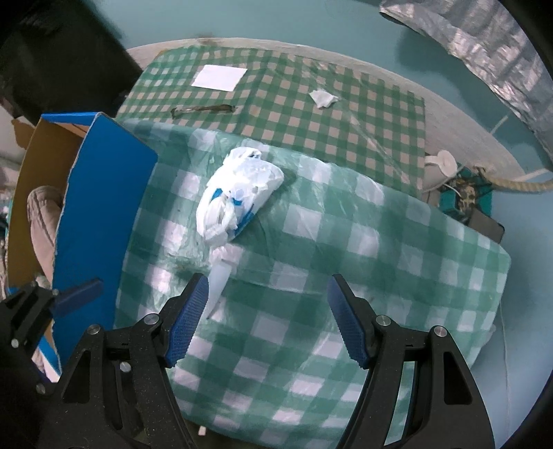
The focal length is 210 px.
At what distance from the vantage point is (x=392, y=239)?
0.201 m

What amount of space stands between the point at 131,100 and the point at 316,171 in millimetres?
883

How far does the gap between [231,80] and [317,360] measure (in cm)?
78.9

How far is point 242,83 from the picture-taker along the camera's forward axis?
599 mm

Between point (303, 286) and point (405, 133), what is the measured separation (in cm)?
62.5

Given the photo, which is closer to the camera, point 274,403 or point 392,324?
point 392,324

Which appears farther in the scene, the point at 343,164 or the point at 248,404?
the point at 343,164

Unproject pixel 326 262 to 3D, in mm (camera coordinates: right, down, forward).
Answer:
(59, 39, 206)

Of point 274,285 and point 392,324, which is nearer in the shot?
point 392,324

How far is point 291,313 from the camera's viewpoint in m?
0.204

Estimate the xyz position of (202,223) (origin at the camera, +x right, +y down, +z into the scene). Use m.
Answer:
(-0.060, 0.001, 0.190)

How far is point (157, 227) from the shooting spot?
0.225m

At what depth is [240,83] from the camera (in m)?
0.605

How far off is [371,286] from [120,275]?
0.302 metres

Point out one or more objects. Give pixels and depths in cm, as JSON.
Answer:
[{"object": "blue-edged cardboard box", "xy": [100, 204], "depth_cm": 16.4}, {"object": "white sheet", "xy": [219, 78], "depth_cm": 62.2}, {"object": "green-checked tablecloth", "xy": [363, 249], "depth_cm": 20.3}, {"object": "crumpled tissue", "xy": [323, 98], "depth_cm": 56.1}, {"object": "dark strip", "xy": [204, 110], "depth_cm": 61.3}]

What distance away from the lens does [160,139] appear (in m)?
0.236

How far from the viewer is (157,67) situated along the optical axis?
65.5 cm

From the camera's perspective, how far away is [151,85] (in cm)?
65.7
